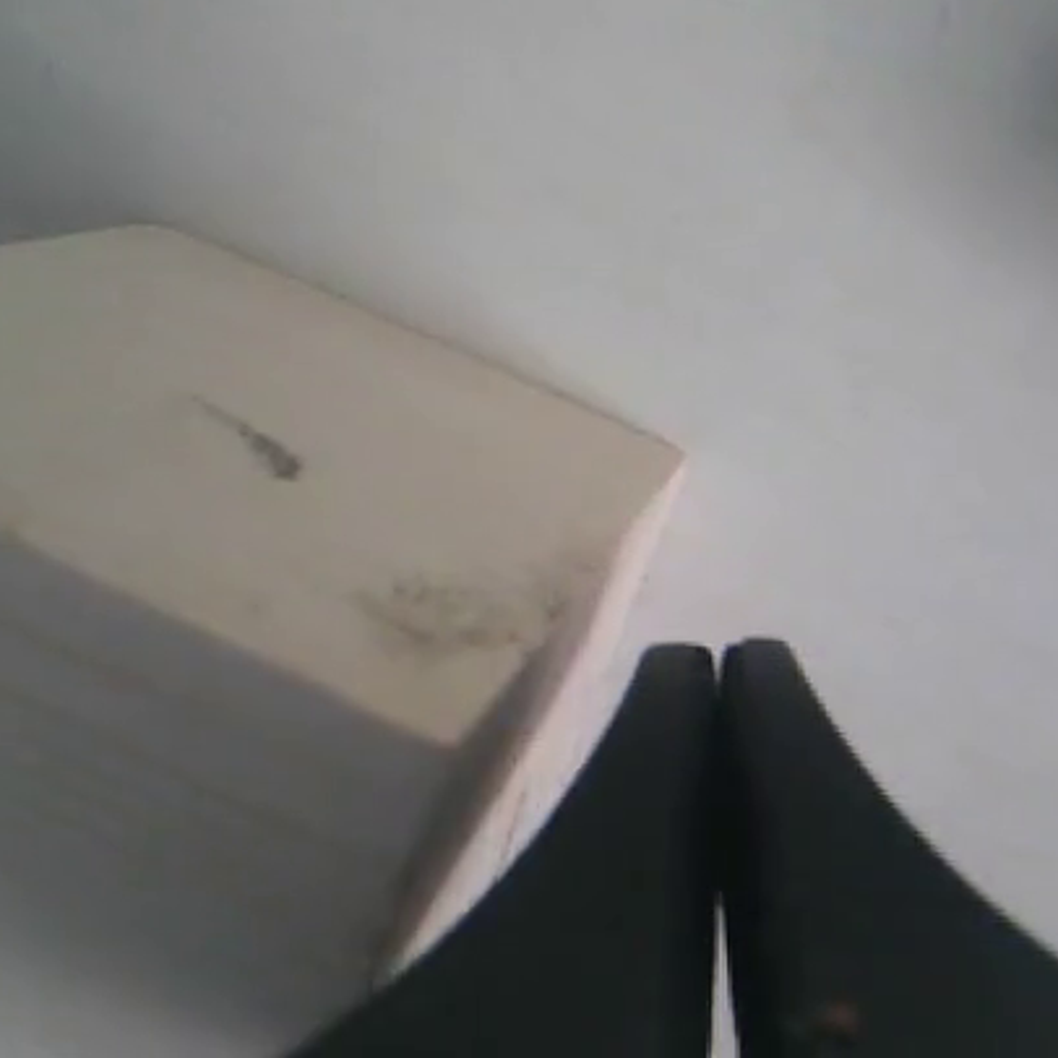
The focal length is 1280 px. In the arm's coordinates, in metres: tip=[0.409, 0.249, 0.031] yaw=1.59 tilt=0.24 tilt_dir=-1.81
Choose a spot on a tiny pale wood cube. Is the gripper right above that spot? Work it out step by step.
Tiny pale wood cube: pixel (233, 551)
Spot straight below the gripper: (800, 529)
Gap right in the picture ≈ -0.039 m
Gap up in the picture ≈ 0.022 m
Picture right, in the arm's axes = (cos(yaw), sin(yaw)) = (cos(1.59), sin(1.59)) = (-0.019, 1.000)
Picture up, in the arm's axes = (-sin(yaw), cos(yaw)) = (-1.000, -0.019)
Move = gap right * picture right + gap up * picture up = -0.039 * (-0.019, 1.000) + 0.022 * (-1.000, -0.019) = (-0.021, -0.039) m
Target = tip + move = (0.409, 0.249) + (-0.021, -0.039) = (0.388, 0.210) m
Distance to move = sqrt((-0.021)^2 + (-0.039)^2) = 0.044 m
Lined up (within 0.02 m)? 0.044 >= 0.02, so no
